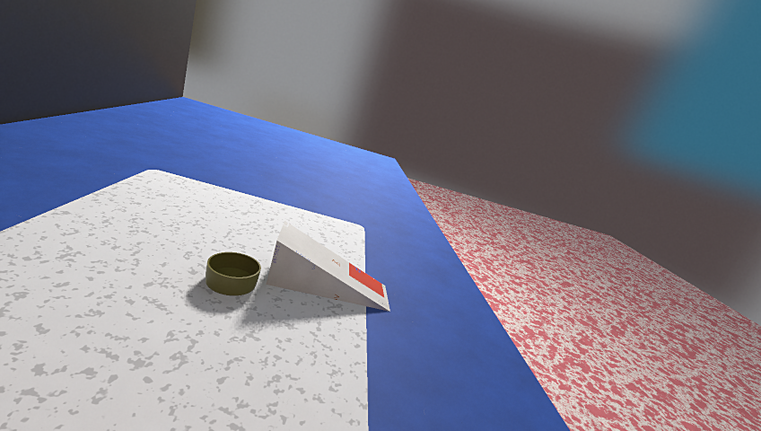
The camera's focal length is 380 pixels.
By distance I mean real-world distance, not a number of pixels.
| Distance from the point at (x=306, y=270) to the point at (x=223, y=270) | 0.10 m |
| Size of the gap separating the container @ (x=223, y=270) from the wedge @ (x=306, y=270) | 0.01 m |
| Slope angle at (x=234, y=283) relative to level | 89 deg |
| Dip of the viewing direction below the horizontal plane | 18 deg |
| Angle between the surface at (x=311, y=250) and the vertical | 69 deg |
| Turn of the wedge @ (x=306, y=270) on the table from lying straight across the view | 5 deg |
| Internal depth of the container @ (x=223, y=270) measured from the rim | 0.02 m |
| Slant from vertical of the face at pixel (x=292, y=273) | 0 deg |
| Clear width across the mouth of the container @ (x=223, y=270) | 0.06 m |
